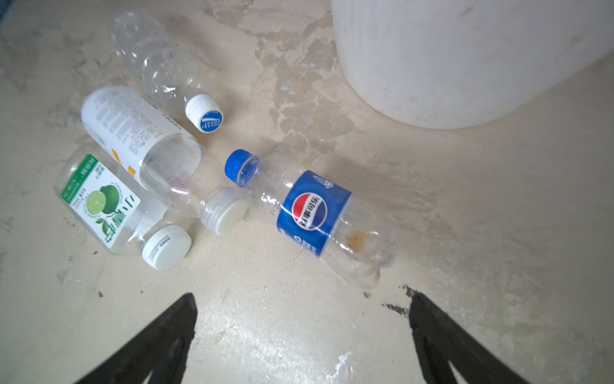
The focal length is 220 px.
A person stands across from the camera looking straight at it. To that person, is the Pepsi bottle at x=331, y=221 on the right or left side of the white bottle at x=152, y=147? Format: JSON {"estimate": "left"}
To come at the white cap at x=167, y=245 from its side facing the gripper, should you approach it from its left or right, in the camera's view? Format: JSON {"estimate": "right"}
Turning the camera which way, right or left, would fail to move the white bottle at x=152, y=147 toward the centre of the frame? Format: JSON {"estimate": "right"}
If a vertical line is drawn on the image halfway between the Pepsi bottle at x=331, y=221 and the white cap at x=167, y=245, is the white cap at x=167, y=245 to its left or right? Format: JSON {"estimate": "left"}
